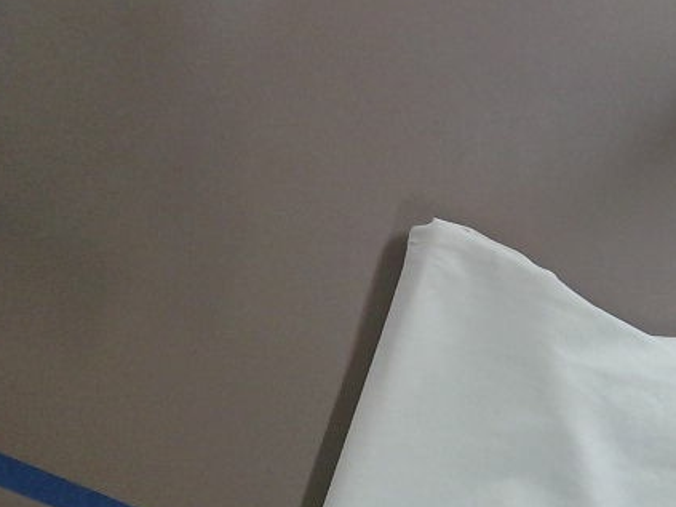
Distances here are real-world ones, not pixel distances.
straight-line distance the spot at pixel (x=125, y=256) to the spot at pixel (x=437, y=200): 140 mm.
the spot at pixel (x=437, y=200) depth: 345 mm.
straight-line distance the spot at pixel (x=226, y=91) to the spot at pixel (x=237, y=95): 5 mm.
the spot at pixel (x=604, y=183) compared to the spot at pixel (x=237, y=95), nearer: The spot at pixel (x=237, y=95).
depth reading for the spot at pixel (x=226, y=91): 323 mm.
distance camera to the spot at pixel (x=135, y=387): 282 mm.
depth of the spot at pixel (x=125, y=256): 293 mm.
